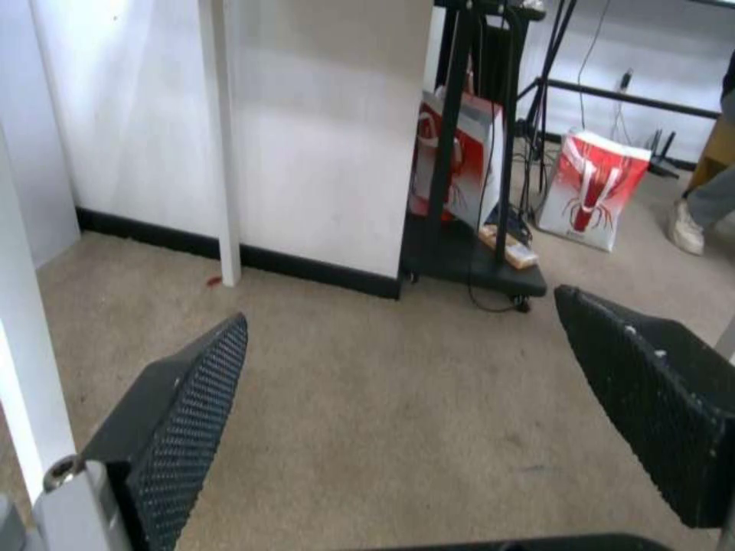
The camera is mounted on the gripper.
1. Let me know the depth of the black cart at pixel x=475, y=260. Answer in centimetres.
109.4
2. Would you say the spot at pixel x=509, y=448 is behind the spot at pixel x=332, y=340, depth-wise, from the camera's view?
No.
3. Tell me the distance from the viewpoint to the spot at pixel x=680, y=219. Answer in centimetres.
167.6
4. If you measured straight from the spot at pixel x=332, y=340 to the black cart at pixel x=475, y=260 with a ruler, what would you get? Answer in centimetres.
47.9
